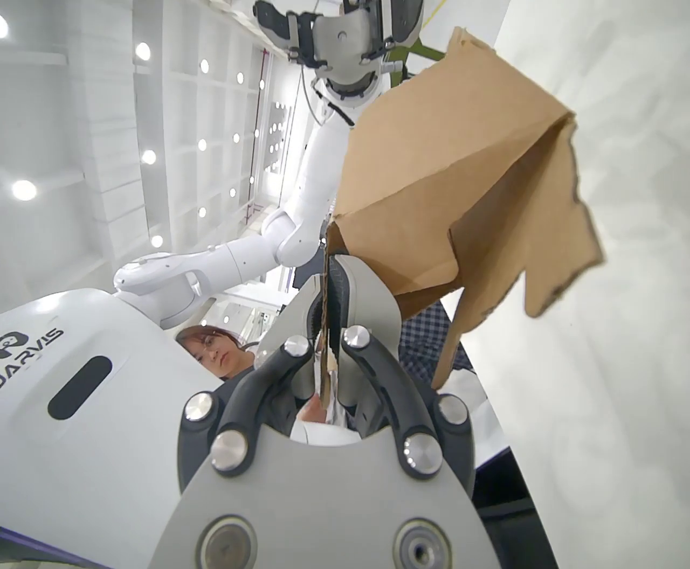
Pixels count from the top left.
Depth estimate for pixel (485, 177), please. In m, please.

0.094 m.

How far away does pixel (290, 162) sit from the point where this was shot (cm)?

631.5 cm.

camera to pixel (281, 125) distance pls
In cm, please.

618.1 cm.

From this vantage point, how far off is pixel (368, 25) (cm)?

21.9 cm.

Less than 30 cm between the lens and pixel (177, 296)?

Nope.

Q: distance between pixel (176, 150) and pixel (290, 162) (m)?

2.569 m.

